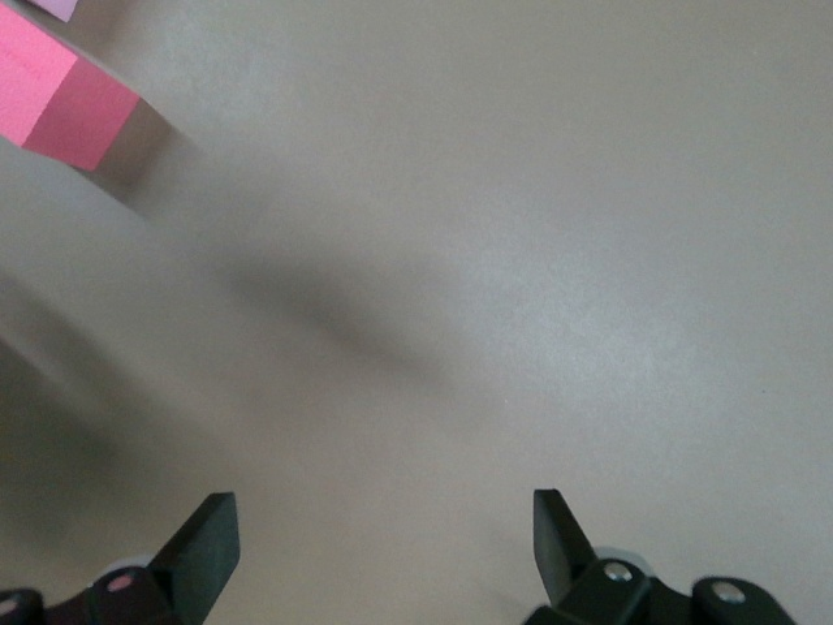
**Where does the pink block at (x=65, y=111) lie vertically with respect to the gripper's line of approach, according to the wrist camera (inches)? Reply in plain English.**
6.3 in up.

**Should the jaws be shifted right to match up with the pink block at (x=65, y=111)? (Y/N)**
N

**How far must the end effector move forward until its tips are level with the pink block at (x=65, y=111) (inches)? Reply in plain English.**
It's 5.6 in.

